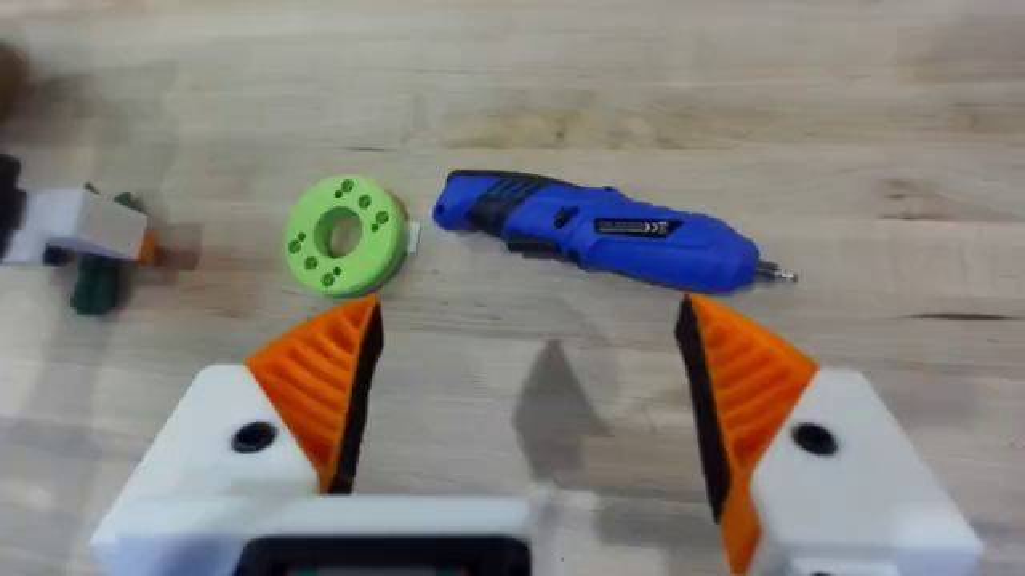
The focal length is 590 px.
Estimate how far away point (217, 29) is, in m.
0.506
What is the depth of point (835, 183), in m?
0.371
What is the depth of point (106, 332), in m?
0.463
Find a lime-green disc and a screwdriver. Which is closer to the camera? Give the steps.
Lime-green disc: pixel (341, 237), depth ~ 43.1 cm
Screwdriver: pixel (596, 237), depth ~ 33.3 cm
Compare the depths: 33.3 < 43.1
Closer to the camera: screwdriver
